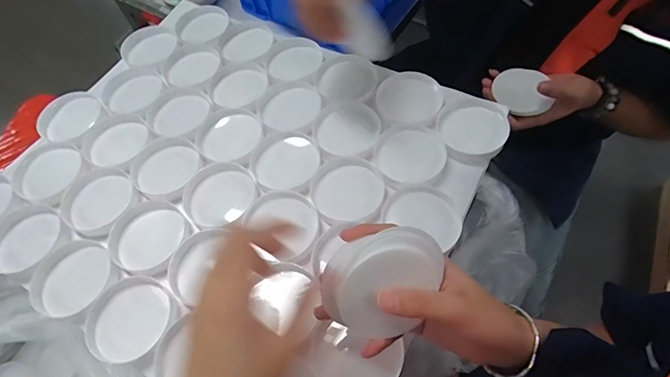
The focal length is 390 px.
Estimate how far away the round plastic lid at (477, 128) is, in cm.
44.4
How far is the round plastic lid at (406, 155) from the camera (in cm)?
43.2
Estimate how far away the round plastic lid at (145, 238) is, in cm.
41.7
